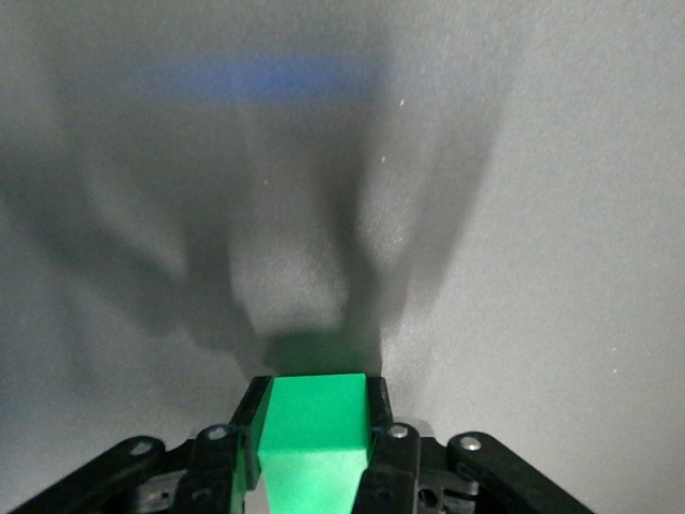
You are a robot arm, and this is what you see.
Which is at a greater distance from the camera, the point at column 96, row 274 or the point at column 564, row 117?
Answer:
point at column 96, row 274
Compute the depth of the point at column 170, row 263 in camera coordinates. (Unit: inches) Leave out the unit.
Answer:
5.3
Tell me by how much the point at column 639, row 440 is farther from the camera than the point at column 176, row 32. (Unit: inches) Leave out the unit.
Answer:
3.5
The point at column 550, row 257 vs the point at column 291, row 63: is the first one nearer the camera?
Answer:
nope
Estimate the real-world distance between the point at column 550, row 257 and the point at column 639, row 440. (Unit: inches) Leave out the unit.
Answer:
4.7
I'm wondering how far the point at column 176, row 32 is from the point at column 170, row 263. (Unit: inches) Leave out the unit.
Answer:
2.7
